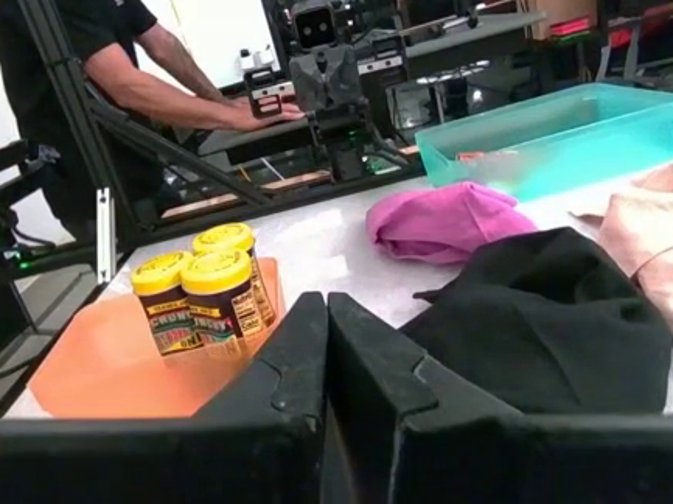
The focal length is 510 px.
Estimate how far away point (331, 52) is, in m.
0.556
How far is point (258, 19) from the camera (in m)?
3.010
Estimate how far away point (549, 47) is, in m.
2.796
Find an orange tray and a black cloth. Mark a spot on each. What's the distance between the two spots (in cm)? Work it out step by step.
Orange tray: pixel (73, 386), depth ≈ 39.4 cm
Black cloth: pixel (543, 327), depth ≈ 27.0 cm
Gap in the image plane ≈ 31.2 cm
Depth gap = 39.4 - 27.0 = 12.4 cm
Straight-line distance = √(gap in the image plane² + depth gap²) = √(31.2² + 12.4²) = 33.6 cm
